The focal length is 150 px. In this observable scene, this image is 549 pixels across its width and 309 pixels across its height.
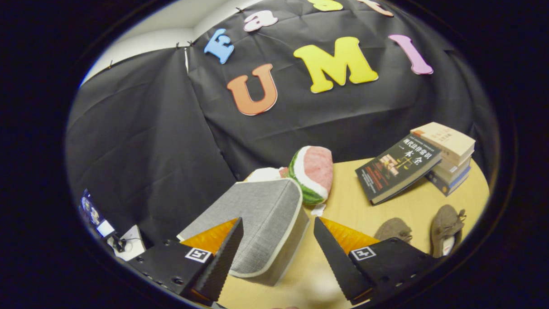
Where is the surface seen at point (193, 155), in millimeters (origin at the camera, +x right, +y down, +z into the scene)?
(-552, 9, 887)

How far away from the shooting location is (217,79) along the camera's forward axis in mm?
858

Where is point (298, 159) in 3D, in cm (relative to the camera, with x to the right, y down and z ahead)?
(8.2, 2.0, 49.4)

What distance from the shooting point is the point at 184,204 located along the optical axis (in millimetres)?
787

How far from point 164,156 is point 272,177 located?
74.2cm

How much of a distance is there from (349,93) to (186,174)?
1093 millimetres

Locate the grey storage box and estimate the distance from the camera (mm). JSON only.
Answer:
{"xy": [260, 224], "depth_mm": 222}

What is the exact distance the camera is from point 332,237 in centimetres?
9.6

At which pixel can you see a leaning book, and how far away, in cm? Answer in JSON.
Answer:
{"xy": [396, 167], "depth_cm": 32.2}

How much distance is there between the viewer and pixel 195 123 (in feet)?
2.99

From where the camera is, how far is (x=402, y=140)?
0.36 meters

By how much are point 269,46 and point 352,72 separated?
498mm

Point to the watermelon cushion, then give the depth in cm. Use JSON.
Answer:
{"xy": [312, 172], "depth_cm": 43.2}

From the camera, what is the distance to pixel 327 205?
0.43 m

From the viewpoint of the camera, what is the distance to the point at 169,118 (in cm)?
78.0

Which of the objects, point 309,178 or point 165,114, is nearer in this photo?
point 309,178

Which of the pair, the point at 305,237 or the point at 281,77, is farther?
the point at 281,77

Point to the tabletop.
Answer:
[405, 206]

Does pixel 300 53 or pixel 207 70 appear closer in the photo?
pixel 300 53

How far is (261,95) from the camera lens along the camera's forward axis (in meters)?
0.78

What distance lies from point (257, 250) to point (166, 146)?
0.93m
